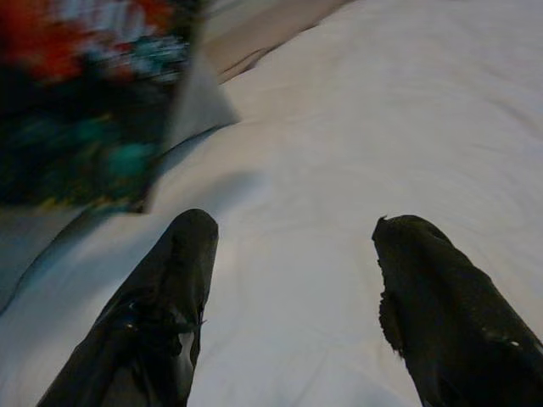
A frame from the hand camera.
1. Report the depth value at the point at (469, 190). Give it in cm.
Depth: 33.4 centimetres.
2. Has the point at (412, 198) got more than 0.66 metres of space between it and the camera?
No.
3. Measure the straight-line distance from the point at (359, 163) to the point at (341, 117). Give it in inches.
~4.0 inches
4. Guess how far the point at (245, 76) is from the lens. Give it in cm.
Its depth is about 58.9 centimetres.
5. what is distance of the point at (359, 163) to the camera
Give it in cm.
Its depth is about 38.3 centimetres.
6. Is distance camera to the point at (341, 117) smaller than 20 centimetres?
No.
